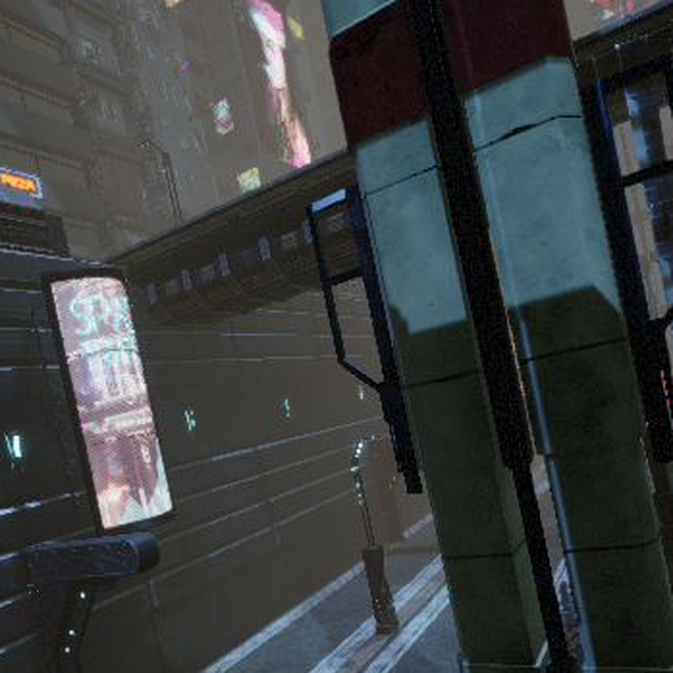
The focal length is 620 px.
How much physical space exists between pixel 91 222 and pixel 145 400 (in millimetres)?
16423

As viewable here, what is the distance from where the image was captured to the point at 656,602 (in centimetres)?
527

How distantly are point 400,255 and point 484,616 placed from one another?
3753 mm

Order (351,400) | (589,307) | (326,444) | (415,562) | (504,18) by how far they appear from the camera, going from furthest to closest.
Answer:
(351,400) > (326,444) > (415,562) > (504,18) > (589,307)

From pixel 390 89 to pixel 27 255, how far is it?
12.0 meters

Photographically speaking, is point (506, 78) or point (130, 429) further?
point (130, 429)

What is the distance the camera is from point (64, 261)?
1631 cm

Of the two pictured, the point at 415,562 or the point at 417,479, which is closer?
the point at 417,479

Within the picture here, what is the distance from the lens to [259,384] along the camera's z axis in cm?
2275

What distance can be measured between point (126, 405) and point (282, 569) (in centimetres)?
853

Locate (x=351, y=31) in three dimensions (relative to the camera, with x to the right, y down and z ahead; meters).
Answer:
(0.14, -2.95, 6.70)

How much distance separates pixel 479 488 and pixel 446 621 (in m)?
12.7

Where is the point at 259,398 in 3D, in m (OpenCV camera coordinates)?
(-2.87, 2.39, 22.53)

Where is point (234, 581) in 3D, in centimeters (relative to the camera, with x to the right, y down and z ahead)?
(-330, 790, 1874)

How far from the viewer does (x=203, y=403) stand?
1979 centimetres

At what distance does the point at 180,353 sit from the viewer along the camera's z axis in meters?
19.2

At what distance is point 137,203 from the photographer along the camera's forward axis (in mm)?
42724

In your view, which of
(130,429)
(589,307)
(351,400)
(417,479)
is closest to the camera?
(589,307)

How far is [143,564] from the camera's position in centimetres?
1130

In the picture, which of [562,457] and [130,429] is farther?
[130,429]

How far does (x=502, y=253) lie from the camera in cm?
595

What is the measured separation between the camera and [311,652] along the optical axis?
16310 mm

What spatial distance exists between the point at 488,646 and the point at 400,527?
75.2 ft
